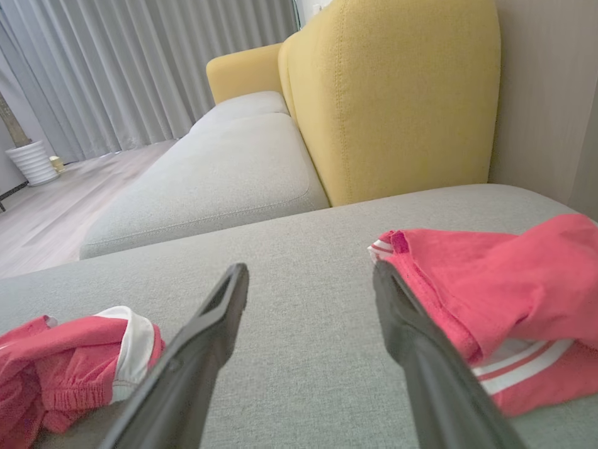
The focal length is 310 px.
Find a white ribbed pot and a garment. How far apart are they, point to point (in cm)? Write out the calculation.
White ribbed pot: at (31, 158), depth: about 285.3 cm
Garment: at (568, 325), depth: about 18.5 cm
Gap across the image: about 291.5 cm
Depth gap = 285.3 - 18.5 = 266.8 cm
Distance = sqrt(gap across the image^2 + depth gap^2) = sqrt(291.5^2 + 266.8^2) = 395.2 cm
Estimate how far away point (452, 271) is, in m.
0.246
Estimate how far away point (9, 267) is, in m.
1.456
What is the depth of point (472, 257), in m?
0.272
